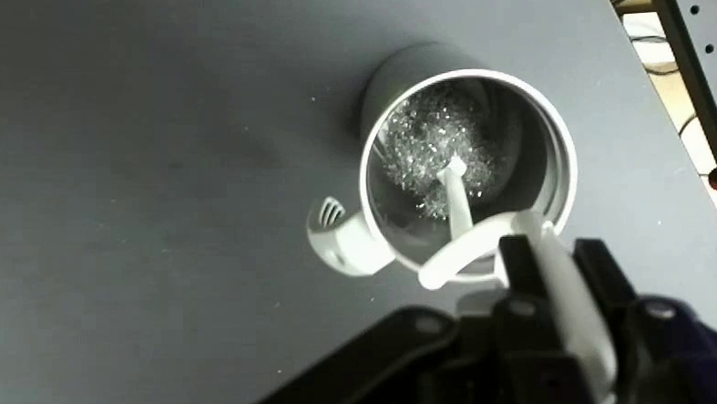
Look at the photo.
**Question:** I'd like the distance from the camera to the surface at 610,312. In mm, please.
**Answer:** The surface at 610,312 has a depth from the camera of 131 mm.

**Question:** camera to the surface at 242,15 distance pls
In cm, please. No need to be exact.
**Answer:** Relative to the camera, the surface at 242,15 sits at a depth of 47 cm.

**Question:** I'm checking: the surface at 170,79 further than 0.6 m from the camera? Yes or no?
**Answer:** no

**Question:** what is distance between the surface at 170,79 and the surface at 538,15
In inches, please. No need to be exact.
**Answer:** Measured in 3D, the distance from the surface at 170,79 to the surface at 538,15 is 10 in.

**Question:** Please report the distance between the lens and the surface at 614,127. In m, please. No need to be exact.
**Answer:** The surface at 614,127 sits 0.47 m from the camera.

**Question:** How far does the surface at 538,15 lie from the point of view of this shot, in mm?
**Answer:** The distance from the camera to the surface at 538,15 is 457 mm.

